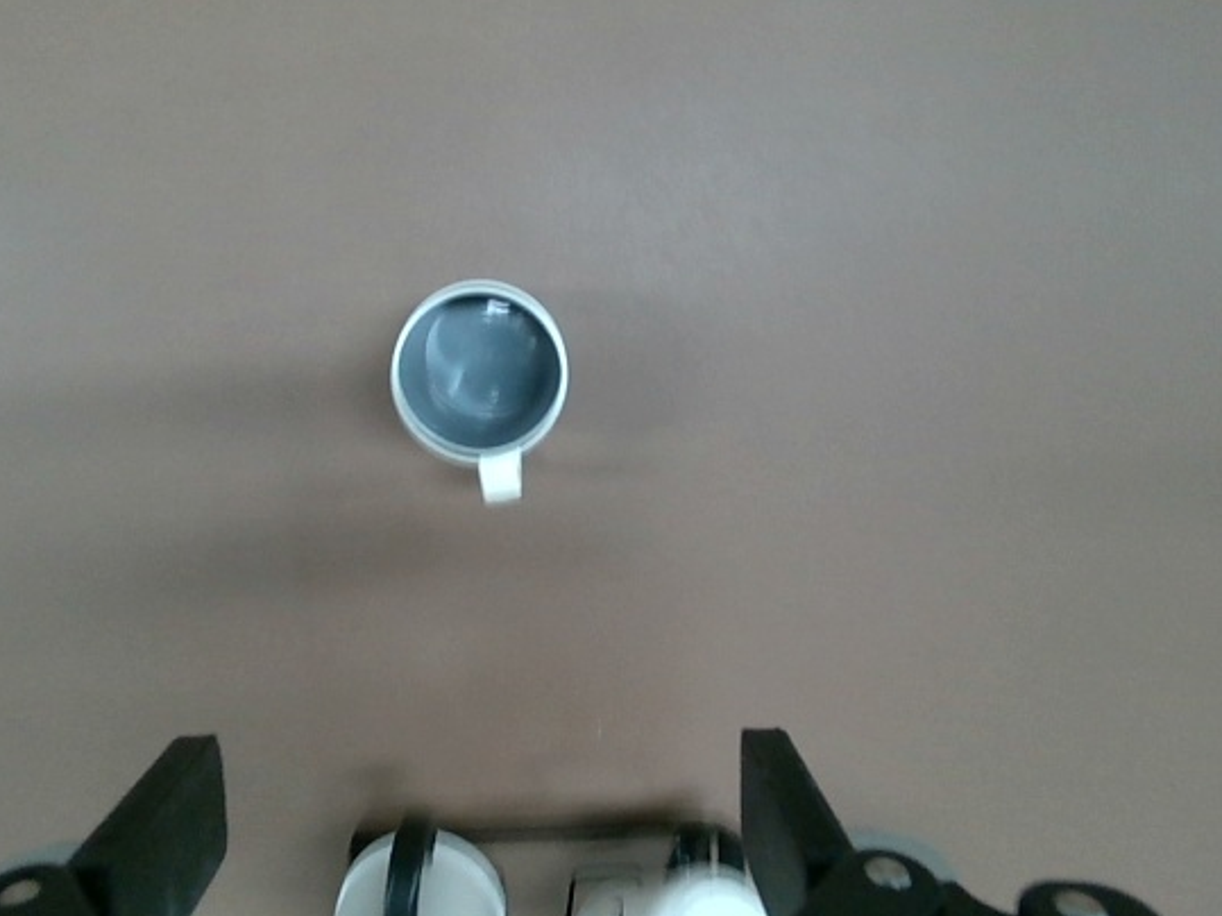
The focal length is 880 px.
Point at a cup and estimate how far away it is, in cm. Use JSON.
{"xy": [481, 368], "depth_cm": 49.4}
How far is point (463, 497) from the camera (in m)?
0.52
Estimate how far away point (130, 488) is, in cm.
51.6
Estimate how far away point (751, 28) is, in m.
0.47
